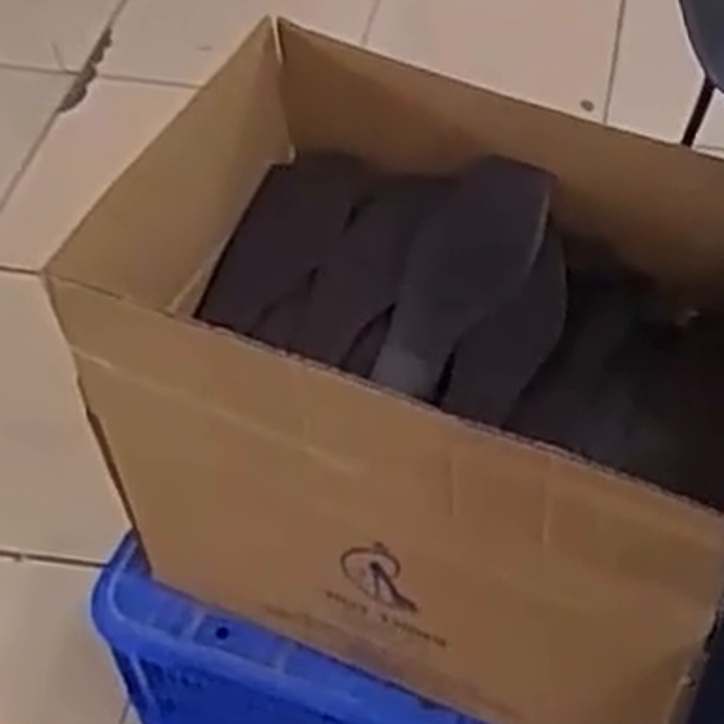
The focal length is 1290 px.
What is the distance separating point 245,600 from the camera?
1045 mm

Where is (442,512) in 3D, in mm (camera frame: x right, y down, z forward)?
(51, 92, 795)

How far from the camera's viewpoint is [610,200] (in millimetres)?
927

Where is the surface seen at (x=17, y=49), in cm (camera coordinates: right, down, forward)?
(-51.8, -47.9, 204.5)

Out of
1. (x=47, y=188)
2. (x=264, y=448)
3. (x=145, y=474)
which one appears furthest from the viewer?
(x=47, y=188)

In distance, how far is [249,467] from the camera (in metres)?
0.889

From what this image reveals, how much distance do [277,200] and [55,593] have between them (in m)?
0.656

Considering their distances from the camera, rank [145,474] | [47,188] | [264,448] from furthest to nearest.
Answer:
[47,188] > [145,474] > [264,448]

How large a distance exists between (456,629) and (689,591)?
23.7 cm

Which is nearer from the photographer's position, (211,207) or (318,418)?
(318,418)

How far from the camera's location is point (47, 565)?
4.856ft

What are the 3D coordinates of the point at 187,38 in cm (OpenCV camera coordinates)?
(-26.9, -50.7, 205.1)

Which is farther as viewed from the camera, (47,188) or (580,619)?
(47,188)

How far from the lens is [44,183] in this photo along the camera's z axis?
1861 millimetres

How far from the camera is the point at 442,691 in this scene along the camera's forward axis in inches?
39.07

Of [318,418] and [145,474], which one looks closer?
[318,418]

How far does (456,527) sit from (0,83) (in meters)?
1.448

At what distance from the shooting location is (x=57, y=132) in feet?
6.426

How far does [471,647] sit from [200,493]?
222 millimetres

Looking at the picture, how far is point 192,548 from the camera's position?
102.9 cm

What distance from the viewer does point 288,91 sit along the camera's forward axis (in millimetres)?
988

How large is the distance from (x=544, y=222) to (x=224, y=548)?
345 mm

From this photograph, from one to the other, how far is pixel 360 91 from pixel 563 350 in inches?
9.95
